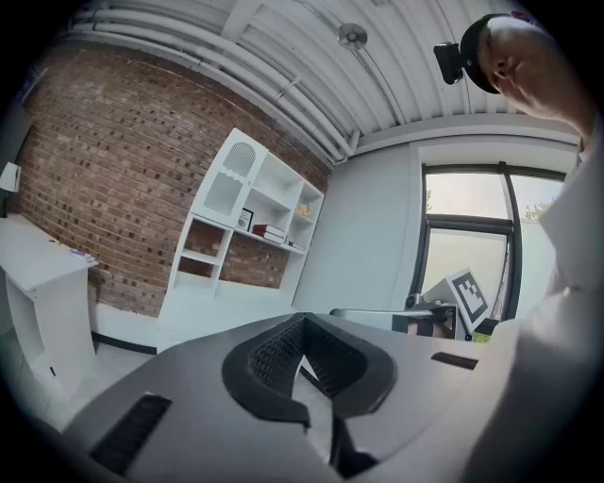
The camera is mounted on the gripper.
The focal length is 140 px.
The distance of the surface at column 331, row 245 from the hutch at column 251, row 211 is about 0.88 m.
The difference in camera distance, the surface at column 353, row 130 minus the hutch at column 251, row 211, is 0.34 m.
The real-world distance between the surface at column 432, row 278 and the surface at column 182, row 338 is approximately 1.82 m.
